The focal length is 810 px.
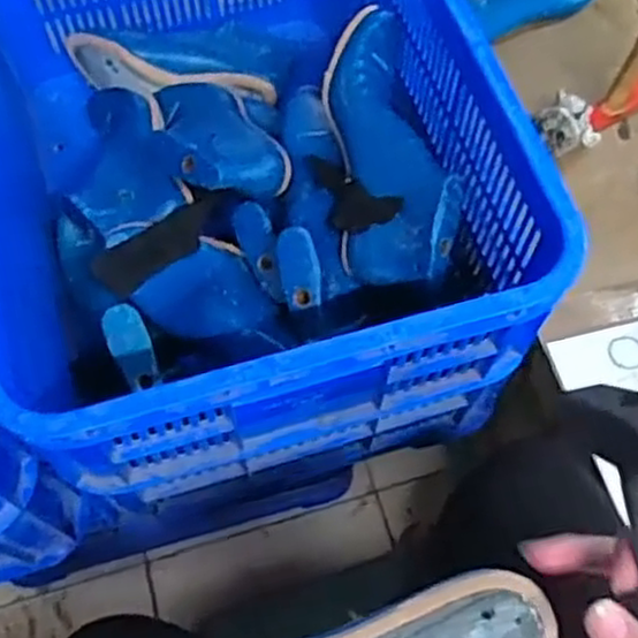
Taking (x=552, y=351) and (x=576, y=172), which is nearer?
(x=552, y=351)

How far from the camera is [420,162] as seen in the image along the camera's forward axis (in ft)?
2.419

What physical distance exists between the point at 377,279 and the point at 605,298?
203 millimetres

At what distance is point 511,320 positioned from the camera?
1.851 ft

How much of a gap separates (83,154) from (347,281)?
48.2cm

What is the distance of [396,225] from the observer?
2.414 ft

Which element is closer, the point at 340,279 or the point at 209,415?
the point at 209,415

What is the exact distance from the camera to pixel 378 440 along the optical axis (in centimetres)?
78.6

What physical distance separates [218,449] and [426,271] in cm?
24.0

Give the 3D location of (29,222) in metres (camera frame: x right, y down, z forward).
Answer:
(-0.282, -0.093, 0.785)

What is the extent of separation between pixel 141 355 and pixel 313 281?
0.169 meters

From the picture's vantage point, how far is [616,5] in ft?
2.781

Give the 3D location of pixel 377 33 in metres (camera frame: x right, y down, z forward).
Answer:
(0.055, -0.272, 0.772)

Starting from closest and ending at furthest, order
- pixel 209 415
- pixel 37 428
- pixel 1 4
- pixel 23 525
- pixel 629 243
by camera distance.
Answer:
pixel 37 428 → pixel 209 415 → pixel 23 525 → pixel 629 243 → pixel 1 4

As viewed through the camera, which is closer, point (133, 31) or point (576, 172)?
point (576, 172)

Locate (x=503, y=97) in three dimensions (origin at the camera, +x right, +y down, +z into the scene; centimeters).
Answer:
(14.0, -16.9, 61.6)

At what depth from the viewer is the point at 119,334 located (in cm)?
72.5

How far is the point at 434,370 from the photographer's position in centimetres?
63.3

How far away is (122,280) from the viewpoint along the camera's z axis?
0.798m

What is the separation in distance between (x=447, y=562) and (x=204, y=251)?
355mm

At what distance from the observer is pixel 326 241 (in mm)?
773

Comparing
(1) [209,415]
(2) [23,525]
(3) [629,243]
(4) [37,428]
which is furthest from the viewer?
(3) [629,243]

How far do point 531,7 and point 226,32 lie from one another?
381 mm
